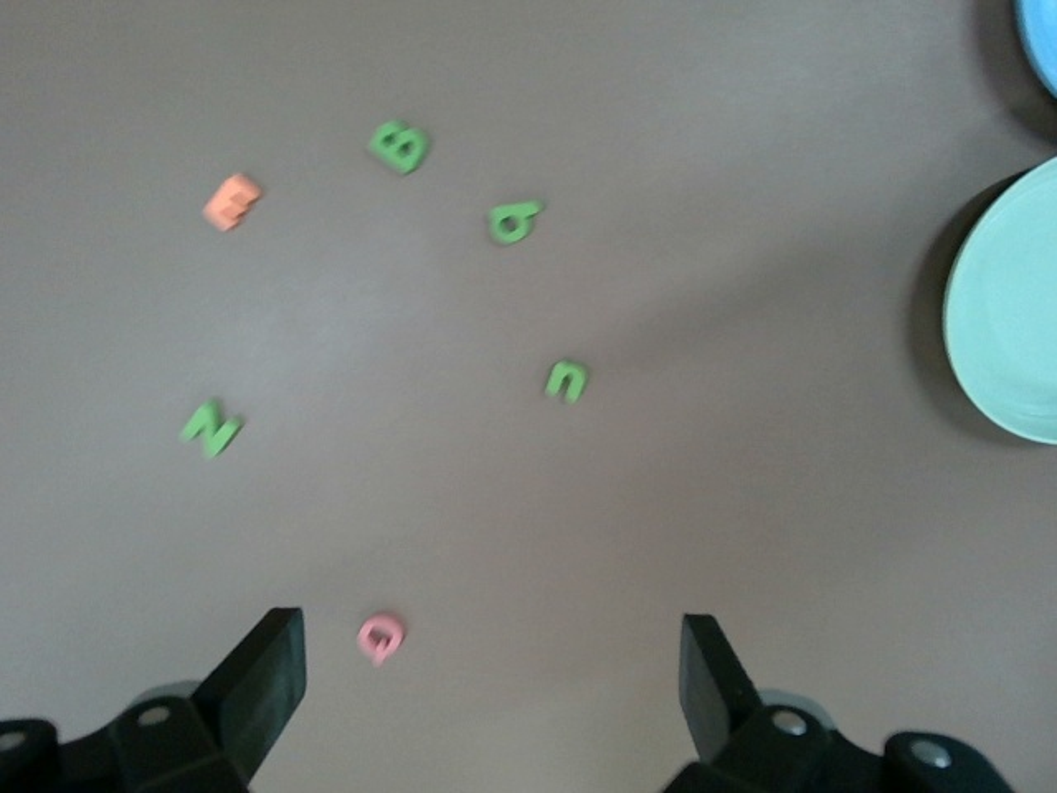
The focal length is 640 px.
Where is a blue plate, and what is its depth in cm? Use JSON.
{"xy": [1000, 309], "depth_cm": 43.8}
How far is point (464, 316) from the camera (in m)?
0.445
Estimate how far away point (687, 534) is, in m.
0.482
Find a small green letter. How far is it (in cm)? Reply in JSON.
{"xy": [398, 144], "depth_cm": 41.2}
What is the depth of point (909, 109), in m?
0.416
